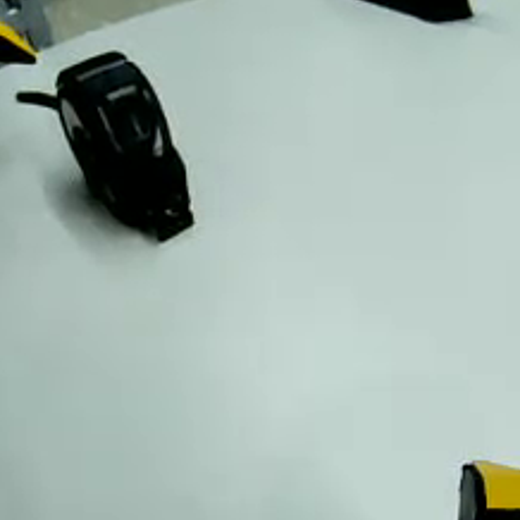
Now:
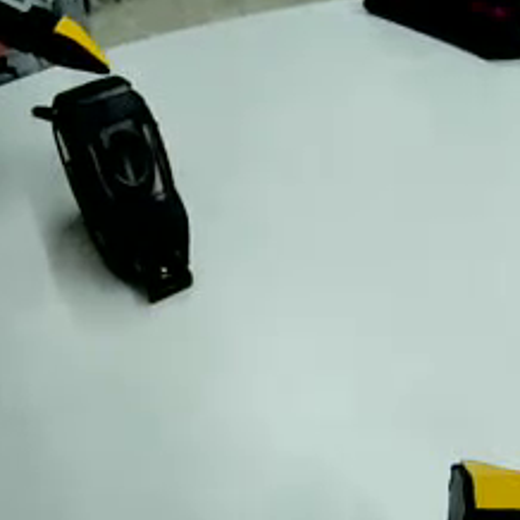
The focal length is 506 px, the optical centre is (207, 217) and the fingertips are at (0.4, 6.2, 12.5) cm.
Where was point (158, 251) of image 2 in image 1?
[162, 198]
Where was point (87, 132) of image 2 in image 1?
[94, 97]
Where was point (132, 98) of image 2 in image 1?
[130, 68]
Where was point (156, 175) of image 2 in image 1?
[157, 132]
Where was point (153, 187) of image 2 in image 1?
[154, 143]
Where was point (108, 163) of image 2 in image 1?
[117, 122]
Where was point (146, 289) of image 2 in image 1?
[155, 230]
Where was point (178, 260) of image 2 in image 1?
[180, 203]
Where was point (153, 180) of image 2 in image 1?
[155, 137]
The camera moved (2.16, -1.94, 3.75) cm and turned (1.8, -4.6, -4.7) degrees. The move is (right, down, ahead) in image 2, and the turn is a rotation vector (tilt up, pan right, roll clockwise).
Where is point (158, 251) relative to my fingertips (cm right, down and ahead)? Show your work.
In image 1: (162, 198)
Lens distortion: small
Without the rotation = (162, 198) rotated by (-1.8, 4.6, 4.7) degrees = (204, 212)
Shift in x = 204 − 158 = 46 px
Pixels from centre = 204 − 207 = -3 px
Depth = (focal length × move right − pixels from centre × move ahead) ÷ shift = (506 × 2.16 − (-3) × 3.75) ÷ 46 = (1092.96 − (-11.25)) ÷ 46 = 1104.21 ÷ 46 = 24.0 cm
Right of the camera = (x − centre x) × depth ÷ focal length = (158 − 207) × 24.0 ÷ 506 = -2.3 cm
Down from the camera = (y − centre y) × depth ÷ focal length = (251 − 217) × 24.0 ÷ 506 = 1.6 cm
From the fingertips = (right, down, depth) − fingertips = (-2.3, 1.6, 24.0) − (0.4, 6.2, 12.5) = (-2.7, -4.6, 11.5) cm
Between the fingers? no
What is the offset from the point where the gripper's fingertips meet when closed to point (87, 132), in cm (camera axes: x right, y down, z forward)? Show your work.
In image 1: (94, 97)
Lens distortion: small
Without the rotation = (94, 97) rotated by (-1.8, 4.6, 4.7) degrees = (146, 108)
Shift in x = 146 − 87 = 59 px
Pixels from centre = 146 − 207 = -61 px
Depth = (focal length × move right − pixels from centre × move ahead) ÷ shift = (506 × 2.16 − (-61) × 3.75) ÷ 59 = (1092.96 − (-228.75)) ÷ 59 = 1321.71 ÷ 59 = 22.4 cm
Right of the camera ≈ -5.5 cm
Down from the camera ≈ -3.9 cm
From the fingertips = (right, down, depth) − fingertips = (-5.5, -3.9, 22.4) − (0.4, 6.2, 12.5) = (-5.9, -10.1, 9.9) cm
Between the fingers? no
